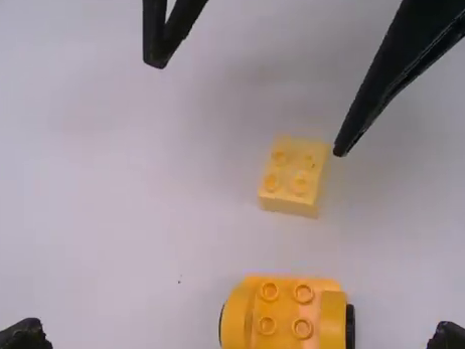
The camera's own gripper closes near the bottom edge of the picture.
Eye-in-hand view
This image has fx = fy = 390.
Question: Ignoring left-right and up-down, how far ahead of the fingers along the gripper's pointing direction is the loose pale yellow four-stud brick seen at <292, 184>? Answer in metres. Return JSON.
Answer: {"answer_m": 0.123}

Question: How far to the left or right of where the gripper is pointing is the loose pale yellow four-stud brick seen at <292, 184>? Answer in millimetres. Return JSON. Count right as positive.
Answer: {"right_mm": 30}

